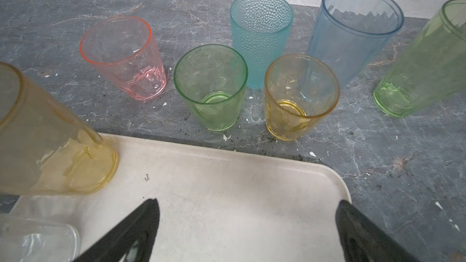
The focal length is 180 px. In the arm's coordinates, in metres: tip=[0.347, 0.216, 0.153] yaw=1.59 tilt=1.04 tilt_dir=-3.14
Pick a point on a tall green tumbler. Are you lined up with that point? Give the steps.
Tall green tumbler: at (464, 47)
Spot straight below the gripper: (246, 220)
Error right in the image: about 0.210 m
Error up in the image: about 0.133 m
Image right, in the arm's axes = (cos(yaw), sin(yaw)) = (cos(1.59), sin(1.59)) = (-0.019, 1.000)
Image up, in the arm's axes = (-sin(yaw), cos(yaw)) = (-1.000, -0.019)
Move = error right * image right + error up * image up = 0.210 * (-0.019, 1.000) + 0.133 * (-1.000, -0.019) = (-0.137, 0.207) m
New position = tip + move = (0.347, 0.216) + (-0.137, 0.207) = (0.210, 0.423) m
Length of the move = sqrt((-0.137)^2 + 0.207^2) = 0.248 m
Lined up (within 0.02 m)? 0.248 >= 0.02, so no
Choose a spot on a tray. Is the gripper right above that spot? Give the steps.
Tray: at (248, 208)
Spot straight below the gripper: (246, 220)
Error right in the image: about 0.002 m
Error up in the image: about 0.011 m
Image right, in the arm's axes = (cos(yaw), sin(yaw)) = (cos(1.59), sin(1.59)) = (-0.019, 1.000)
Image up, in the arm's axes = (-sin(yaw), cos(yaw)) = (-1.000, -0.019)
Move = error right * image right + error up * image up = 0.002 * (-0.019, 1.000) + 0.011 * (-1.000, -0.019) = (-0.011, 0.002) m
New position = tip + move = (0.347, 0.216) + (-0.011, 0.002) = (0.336, 0.218) m
Length of the move = sqrt((-0.011)^2 + 0.002^2) = 0.011 m
Lined up (within 0.02 m)? 0.011 < 0.02, so yes
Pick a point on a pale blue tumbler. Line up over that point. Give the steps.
Pale blue tumbler: at (347, 10)
Spot straight below the gripper: (246, 220)
Error right in the image: about 0.120 m
Error up in the image: about 0.204 m
Image right, in the arm's axes = (cos(yaw), sin(yaw)) = (cos(1.59), sin(1.59)) = (-0.019, 1.000)
Image up, in the arm's axes = (-sin(yaw), cos(yaw)) = (-1.000, -0.019)
Move = error right * image right + error up * image up = 0.120 * (-0.019, 1.000) + 0.204 * (-1.000, -0.019) = (-0.206, 0.116) m
New position = tip + move = (0.347, 0.216) + (-0.206, 0.116) = (0.141, 0.332) m
Length of the move = sqrt((-0.206)^2 + 0.116^2) = 0.236 m
Lined up before moving (within 0.02 m)? 0.236 >= 0.02, so no
